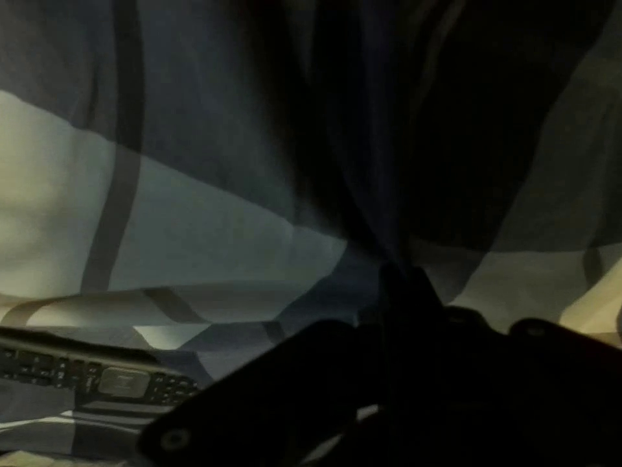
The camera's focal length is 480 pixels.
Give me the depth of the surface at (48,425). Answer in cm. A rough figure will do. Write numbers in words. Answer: thirty-nine centimetres
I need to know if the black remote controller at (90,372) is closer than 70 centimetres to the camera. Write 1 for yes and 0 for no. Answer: 1
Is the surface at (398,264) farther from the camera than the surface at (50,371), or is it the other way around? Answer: the surface at (50,371)
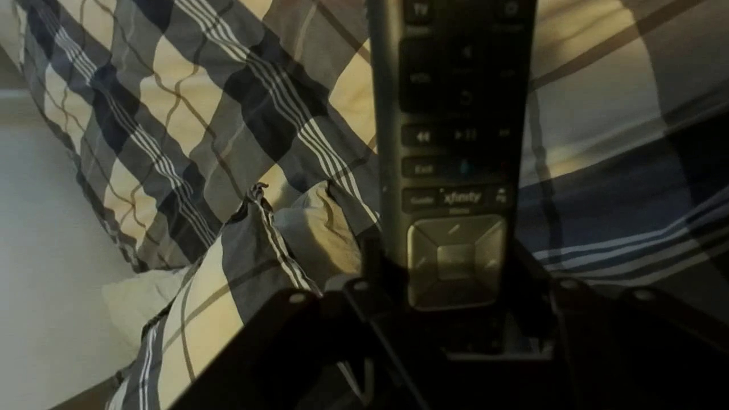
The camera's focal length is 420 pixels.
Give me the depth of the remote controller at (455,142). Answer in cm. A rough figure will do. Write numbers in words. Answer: thirteen centimetres
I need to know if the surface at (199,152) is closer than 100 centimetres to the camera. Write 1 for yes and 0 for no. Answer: 1
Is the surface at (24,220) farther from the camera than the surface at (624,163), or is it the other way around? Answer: the surface at (24,220)
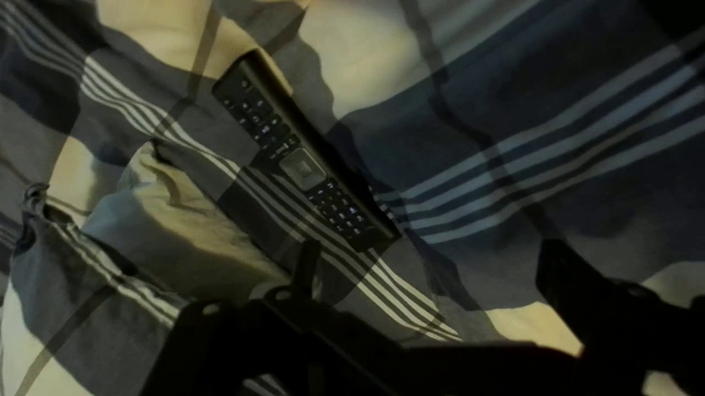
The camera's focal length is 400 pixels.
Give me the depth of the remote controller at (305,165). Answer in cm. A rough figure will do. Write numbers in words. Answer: thirty-three centimetres
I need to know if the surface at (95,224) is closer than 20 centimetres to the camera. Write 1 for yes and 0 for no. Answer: 0
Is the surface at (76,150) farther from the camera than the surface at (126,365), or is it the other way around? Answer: the surface at (76,150)
